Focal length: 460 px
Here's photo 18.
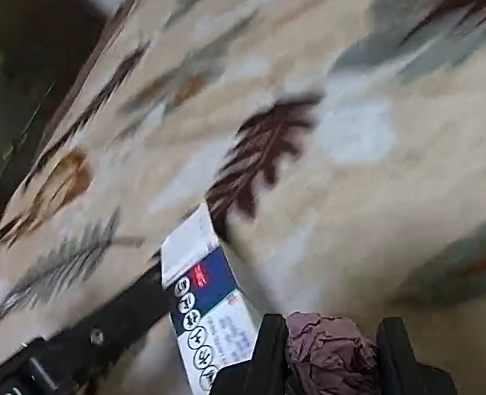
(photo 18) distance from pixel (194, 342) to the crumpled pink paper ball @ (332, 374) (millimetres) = 79
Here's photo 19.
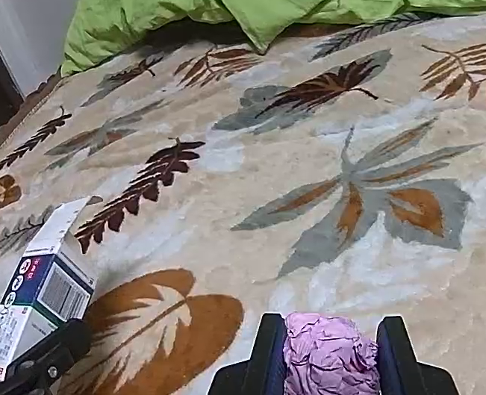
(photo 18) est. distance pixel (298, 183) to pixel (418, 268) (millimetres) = 84
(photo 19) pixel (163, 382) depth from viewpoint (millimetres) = 236
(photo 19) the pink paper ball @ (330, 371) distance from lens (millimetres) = 105
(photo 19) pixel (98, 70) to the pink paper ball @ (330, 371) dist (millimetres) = 780
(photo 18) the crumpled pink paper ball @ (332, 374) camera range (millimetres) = 102
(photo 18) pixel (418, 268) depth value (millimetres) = 167
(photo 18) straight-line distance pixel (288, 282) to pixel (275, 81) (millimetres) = 145
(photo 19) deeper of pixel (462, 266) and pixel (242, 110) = pixel (242, 110)
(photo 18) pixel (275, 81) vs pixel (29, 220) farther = pixel (29, 220)
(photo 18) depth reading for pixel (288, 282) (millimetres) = 204
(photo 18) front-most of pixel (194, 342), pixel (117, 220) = pixel (194, 342)
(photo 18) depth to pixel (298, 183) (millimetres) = 232
